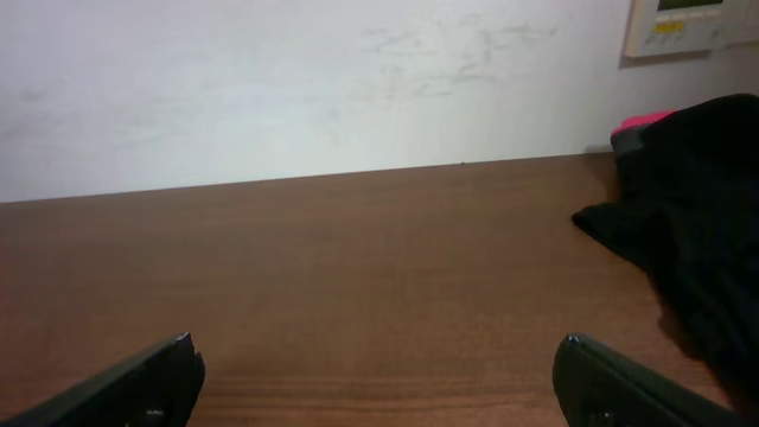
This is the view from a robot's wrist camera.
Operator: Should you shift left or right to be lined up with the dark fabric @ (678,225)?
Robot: The dark fabric? right.
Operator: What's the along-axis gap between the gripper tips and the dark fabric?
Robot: 23.1 centimetres along the approach axis.
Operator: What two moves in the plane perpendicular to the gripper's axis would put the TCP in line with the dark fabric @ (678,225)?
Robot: The gripper should go 26.6 centimetres to the right and 7.9 centimetres down.
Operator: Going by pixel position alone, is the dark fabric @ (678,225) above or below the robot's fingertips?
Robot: In the photo, the dark fabric @ (678,225) is above the robot's fingertips.
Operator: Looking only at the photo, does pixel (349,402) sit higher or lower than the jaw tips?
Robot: In the photo, pixel (349,402) appears lower than the jaw tips.
